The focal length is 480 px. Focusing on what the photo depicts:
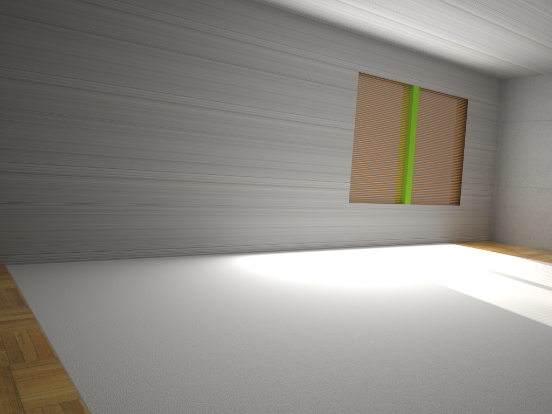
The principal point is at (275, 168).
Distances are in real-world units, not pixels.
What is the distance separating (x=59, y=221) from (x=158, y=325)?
2127 millimetres

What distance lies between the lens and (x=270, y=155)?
615 centimetres

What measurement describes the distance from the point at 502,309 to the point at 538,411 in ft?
6.59

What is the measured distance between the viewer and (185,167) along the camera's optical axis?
5461 millimetres

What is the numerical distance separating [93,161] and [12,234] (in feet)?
3.28

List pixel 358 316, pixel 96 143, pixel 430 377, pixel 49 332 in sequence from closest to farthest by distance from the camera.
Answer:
pixel 430 377 < pixel 49 332 < pixel 358 316 < pixel 96 143

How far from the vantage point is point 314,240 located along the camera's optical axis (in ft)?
21.8

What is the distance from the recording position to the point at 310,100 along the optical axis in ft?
21.3

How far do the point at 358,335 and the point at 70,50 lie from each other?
3740mm

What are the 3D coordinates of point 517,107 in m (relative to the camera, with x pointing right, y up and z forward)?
(4.56, 1.17, 8.98)

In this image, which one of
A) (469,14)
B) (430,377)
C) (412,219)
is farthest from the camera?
(412,219)

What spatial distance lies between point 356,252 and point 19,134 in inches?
174

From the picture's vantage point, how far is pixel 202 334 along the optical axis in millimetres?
3061

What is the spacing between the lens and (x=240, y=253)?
5.95 m

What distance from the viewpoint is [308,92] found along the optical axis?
6.47 meters

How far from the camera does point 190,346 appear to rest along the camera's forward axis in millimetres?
2844

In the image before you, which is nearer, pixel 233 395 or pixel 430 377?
pixel 233 395

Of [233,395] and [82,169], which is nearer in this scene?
[233,395]

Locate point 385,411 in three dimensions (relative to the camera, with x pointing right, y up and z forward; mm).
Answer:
(514, -1142, 2242)

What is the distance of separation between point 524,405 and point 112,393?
6.69ft

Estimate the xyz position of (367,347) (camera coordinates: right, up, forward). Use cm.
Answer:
(59, -114, 305)

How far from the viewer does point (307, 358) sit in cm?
281

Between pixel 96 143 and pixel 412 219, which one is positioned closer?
pixel 96 143
